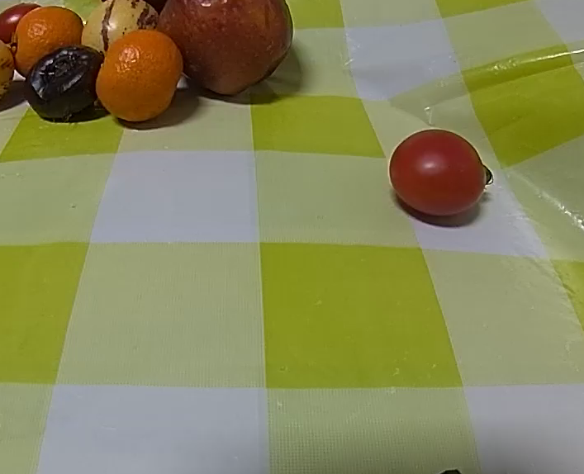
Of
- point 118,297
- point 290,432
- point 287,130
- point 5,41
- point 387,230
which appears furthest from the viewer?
point 5,41

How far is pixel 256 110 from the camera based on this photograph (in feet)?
0.774

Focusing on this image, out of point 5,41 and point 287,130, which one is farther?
point 5,41

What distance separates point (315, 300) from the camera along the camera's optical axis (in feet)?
0.500

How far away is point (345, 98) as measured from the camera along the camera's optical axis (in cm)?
25.2

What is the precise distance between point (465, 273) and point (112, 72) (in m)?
0.159

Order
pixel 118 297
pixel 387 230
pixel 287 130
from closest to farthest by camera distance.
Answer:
1. pixel 118 297
2. pixel 387 230
3. pixel 287 130

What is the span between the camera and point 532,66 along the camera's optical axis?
0.214 meters

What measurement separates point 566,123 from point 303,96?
0.126m

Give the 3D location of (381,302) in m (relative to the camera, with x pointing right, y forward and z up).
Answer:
(0.028, 0.155, -0.019)

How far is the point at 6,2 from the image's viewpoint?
0.275 meters

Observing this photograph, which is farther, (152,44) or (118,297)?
(152,44)

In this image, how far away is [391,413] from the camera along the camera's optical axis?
0.417 feet

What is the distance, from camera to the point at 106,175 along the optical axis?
0.627ft

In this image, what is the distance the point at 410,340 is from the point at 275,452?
5.3 centimetres

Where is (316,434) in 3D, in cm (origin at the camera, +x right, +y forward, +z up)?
(0.7, 12.0, -4.8)

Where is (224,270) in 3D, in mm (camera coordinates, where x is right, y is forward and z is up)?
(-21, 158, -10)

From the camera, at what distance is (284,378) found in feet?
0.431

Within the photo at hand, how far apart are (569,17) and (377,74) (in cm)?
11.2

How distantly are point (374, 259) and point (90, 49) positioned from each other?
6.49 inches

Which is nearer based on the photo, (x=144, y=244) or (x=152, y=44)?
(x=144, y=244)

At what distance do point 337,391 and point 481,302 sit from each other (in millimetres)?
62

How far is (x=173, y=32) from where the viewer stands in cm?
21.4
